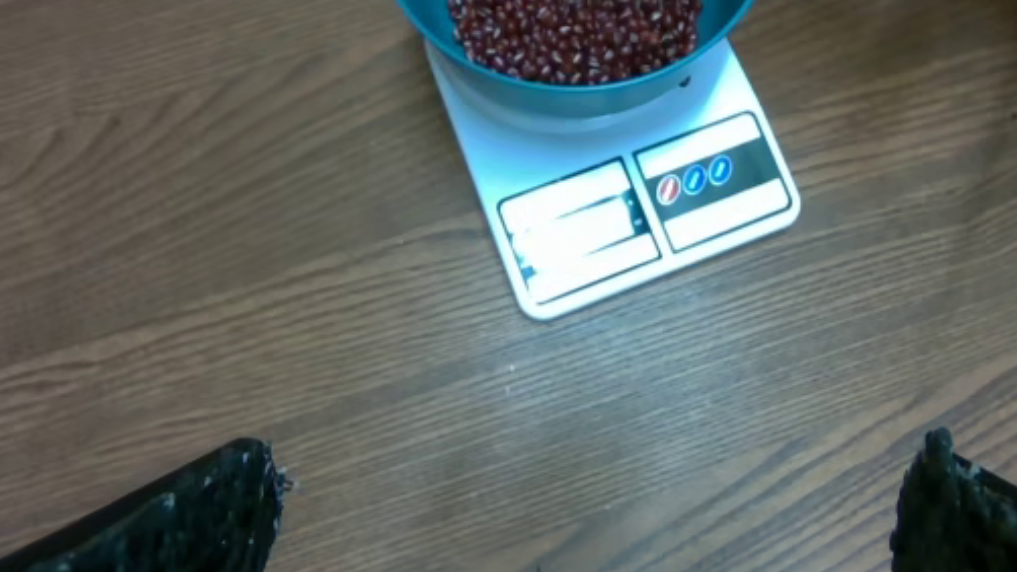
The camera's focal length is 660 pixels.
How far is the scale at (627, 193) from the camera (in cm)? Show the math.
Real size ≈ 15.1 cm
Edge pixels: (476, 187), (750, 85)
Size in the image = √((750 − 476)² + (187 − 85)²) = 292 px
Depth = focal length × real size ÷ size in the image = 660 × 15.1 ÷ 292 = 34.1 cm
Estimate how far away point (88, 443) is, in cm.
31.2
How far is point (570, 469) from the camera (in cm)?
31.4
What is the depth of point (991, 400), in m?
0.327
